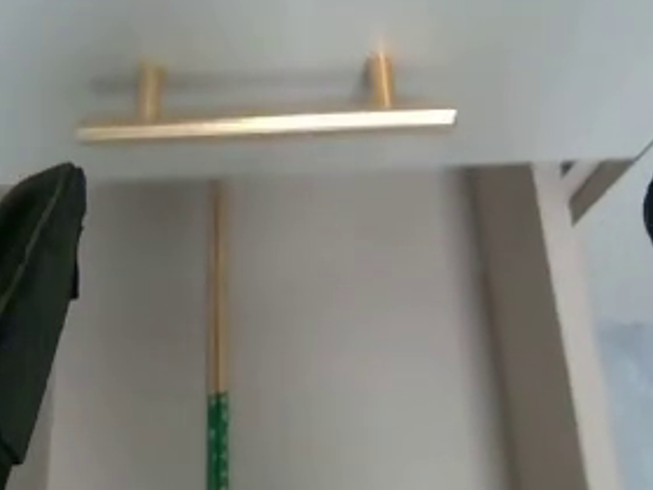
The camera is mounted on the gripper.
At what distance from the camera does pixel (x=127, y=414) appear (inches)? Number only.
22.1
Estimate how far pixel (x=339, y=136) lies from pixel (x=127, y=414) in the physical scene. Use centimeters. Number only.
32.7
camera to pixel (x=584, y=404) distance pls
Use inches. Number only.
17.8
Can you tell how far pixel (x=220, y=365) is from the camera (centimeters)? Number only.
57.6
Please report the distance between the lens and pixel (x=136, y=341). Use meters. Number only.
0.577
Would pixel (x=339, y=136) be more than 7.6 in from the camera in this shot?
yes
